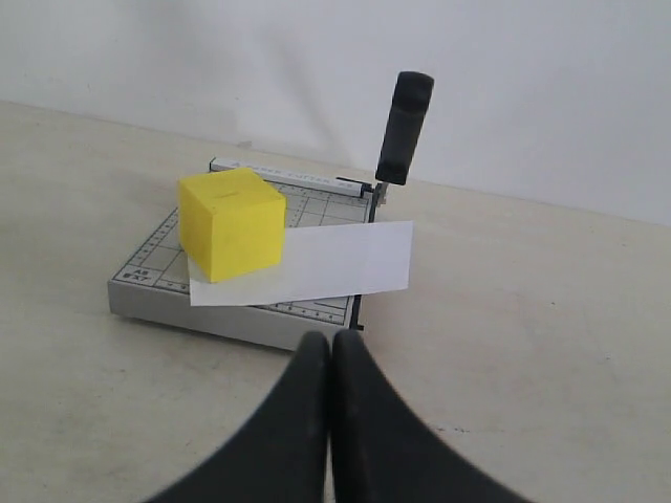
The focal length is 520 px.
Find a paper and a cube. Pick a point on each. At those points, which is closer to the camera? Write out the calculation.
Paper: at (329, 261), depth ≈ 42.6 cm
Cube: at (232, 212), depth ≈ 36.2 cm
Comparison: 36.2 < 42.6
Closer: cube
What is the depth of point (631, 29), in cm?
54.6
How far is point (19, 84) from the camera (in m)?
0.72
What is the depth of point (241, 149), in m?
0.70
